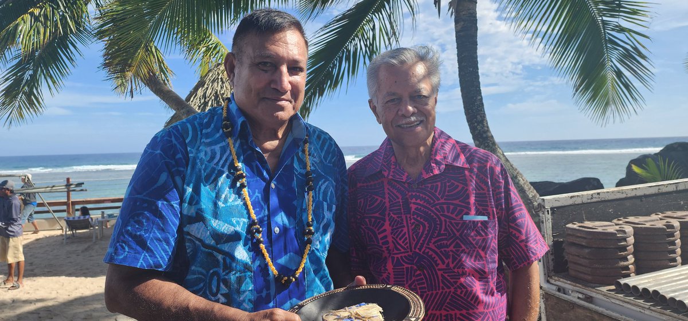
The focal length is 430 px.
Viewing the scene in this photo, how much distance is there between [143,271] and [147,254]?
77 millimetres

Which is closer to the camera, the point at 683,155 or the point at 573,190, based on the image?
the point at 573,190

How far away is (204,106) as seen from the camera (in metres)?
11.1

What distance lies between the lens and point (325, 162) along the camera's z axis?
200 centimetres

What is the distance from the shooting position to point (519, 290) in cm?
214

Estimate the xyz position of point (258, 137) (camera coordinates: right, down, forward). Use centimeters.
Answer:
(-36, -10, 182)

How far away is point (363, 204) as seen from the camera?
220 cm

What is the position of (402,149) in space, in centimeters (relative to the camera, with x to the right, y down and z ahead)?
(32, -6, 229)

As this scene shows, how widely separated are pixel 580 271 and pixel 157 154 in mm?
3079

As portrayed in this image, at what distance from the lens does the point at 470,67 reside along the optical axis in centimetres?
623

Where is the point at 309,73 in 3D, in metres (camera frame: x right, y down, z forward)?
(-0.52, -1.33, 6.46)

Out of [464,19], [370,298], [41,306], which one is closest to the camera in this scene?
[370,298]

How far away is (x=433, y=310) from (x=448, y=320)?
79 mm

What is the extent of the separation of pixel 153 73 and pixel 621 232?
27.4 feet

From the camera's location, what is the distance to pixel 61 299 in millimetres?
7848

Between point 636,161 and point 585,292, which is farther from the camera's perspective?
point 636,161

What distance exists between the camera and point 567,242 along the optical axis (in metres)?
3.26

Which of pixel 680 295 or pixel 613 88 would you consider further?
pixel 613 88

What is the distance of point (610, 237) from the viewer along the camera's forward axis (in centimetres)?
303

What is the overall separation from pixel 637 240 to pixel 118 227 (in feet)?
11.3

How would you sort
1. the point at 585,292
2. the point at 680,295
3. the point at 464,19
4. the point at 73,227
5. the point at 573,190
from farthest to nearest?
1. the point at 73,227
2. the point at 573,190
3. the point at 464,19
4. the point at 585,292
5. the point at 680,295

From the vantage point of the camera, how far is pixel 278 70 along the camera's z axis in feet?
5.58

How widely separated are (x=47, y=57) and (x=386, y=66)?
1100 centimetres
